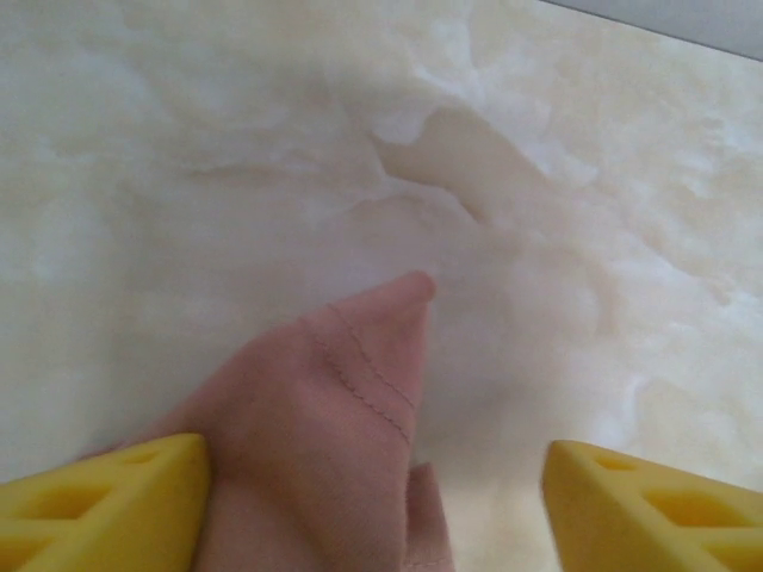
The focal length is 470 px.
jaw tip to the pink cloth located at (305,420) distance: 1.8 centimetres.
